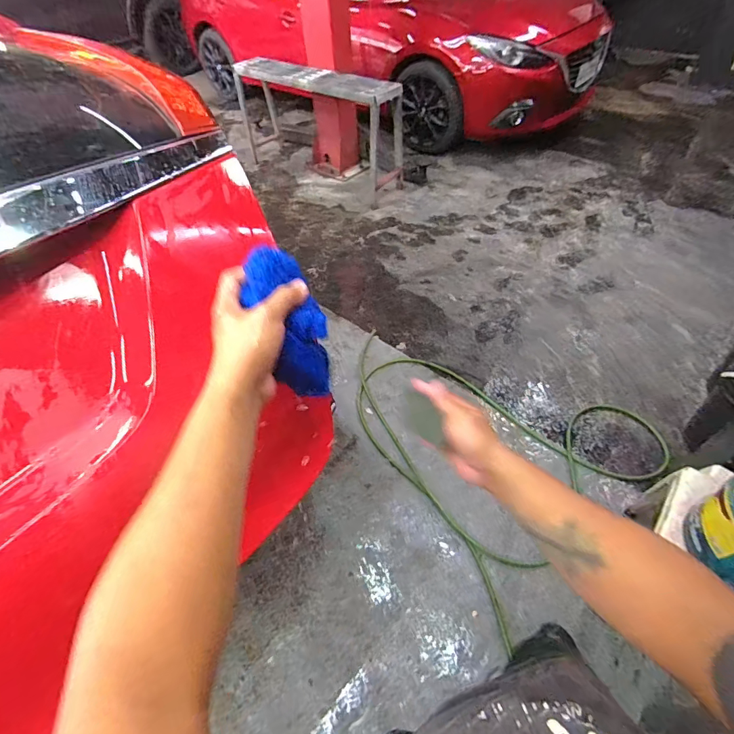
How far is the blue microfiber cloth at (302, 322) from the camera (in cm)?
43.7
